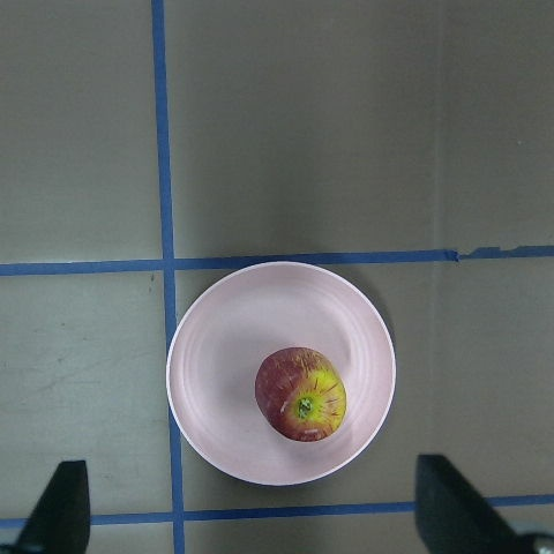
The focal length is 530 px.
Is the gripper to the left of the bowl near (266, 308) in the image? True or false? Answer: True.
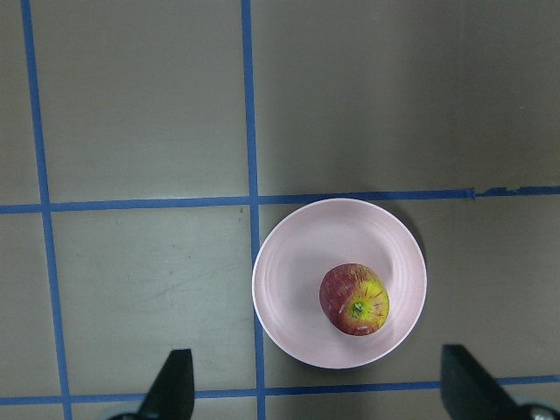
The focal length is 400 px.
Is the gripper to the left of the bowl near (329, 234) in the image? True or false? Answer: True.
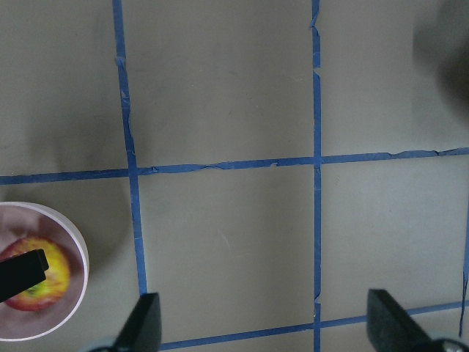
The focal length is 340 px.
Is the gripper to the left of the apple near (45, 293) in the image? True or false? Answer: False.
